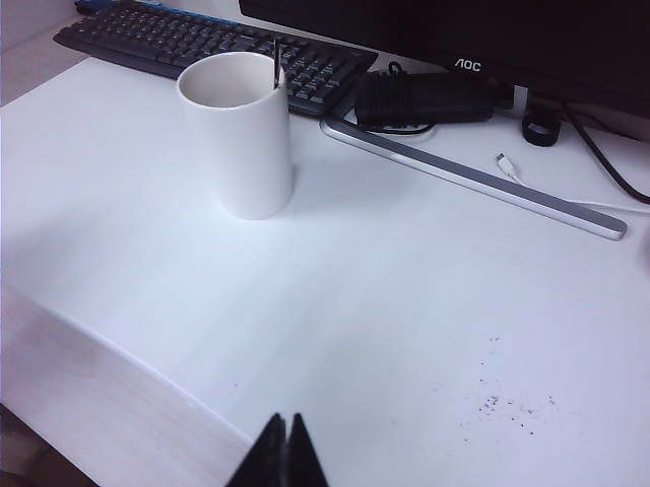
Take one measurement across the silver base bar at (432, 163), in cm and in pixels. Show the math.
True span ≈ 31.1 cm
Edges: (320, 122), (624, 233)
Span in pixels = √((624 - 320)² + (233 - 122)²) = 324 px
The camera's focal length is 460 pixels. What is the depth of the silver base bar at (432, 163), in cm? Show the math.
Distance from the camera = focal length × true span / span in pixels = 460 × 31.1 / 324 = 44.2 cm
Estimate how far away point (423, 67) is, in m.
0.564
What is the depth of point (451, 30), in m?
0.406
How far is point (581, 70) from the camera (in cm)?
36.9
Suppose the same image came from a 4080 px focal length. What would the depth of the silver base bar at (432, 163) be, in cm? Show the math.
Distance from the camera = focal length × true span / span in pixels = 4080 × 31.1 / 324 = 391.6 cm
